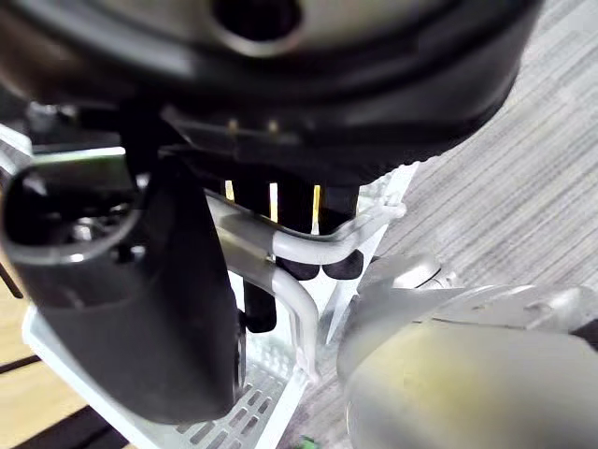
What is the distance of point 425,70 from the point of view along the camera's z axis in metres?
0.046

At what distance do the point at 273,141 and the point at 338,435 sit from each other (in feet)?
2.772

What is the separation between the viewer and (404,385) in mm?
132

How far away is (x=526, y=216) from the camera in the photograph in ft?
1.911

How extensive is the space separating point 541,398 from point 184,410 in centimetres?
11.1

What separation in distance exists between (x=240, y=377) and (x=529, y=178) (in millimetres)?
711

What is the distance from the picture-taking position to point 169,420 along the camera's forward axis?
70 mm

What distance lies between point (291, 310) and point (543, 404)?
3.46 inches

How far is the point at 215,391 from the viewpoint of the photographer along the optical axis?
0.222 feet

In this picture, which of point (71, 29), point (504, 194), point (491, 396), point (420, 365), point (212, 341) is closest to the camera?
point (71, 29)

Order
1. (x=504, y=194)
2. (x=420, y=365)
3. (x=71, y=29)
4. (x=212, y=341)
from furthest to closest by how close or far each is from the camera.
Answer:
(x=504, y=194) → (x=420, y=365) → (x=212, y=341) → (x=71, y=29)

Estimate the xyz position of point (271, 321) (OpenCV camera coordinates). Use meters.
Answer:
(-0.013, 0.036, 0.109)

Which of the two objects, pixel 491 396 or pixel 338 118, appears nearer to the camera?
pixel 338 118

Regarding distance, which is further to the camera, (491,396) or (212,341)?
(491,396)

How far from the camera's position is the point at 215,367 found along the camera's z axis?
0.065 metres

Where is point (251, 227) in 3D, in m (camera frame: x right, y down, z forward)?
(-0.016, 0.000, 0.085)

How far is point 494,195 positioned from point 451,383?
0.603 metres

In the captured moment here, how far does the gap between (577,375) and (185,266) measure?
0.131m

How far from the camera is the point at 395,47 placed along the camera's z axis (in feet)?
0.137

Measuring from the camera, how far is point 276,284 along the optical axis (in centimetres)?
9.1

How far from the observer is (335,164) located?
64 mm

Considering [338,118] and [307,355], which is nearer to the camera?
[338,118]

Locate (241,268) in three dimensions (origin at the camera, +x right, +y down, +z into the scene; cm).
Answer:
(-2.0, 1.3, 8.8)
